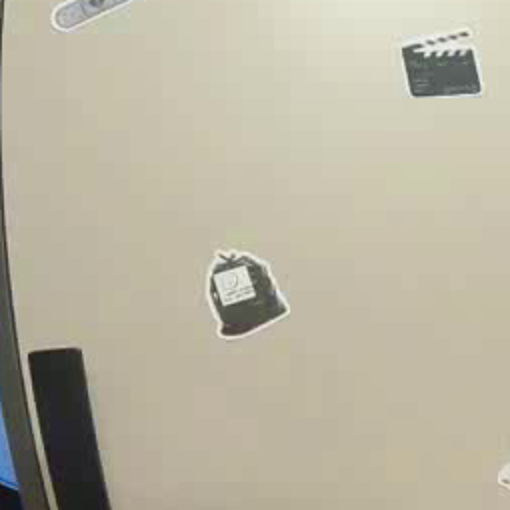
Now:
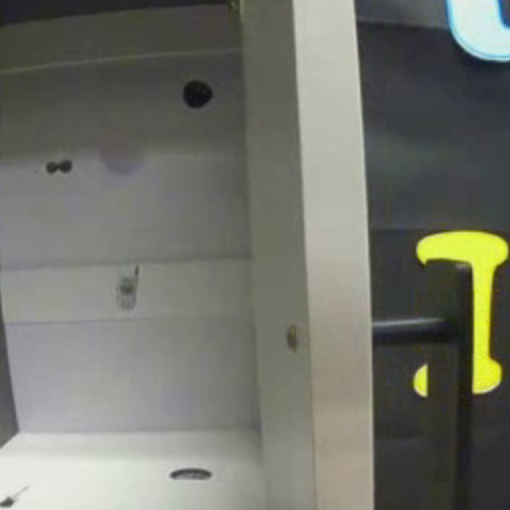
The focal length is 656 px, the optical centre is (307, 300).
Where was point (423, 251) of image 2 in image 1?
out of view
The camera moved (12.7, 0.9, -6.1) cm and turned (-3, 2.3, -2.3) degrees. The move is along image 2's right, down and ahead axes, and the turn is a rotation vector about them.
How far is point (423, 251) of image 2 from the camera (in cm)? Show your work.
Same point in image 1: out of view, so can't triangulate
Depth by eye ≈ 104.7 cm
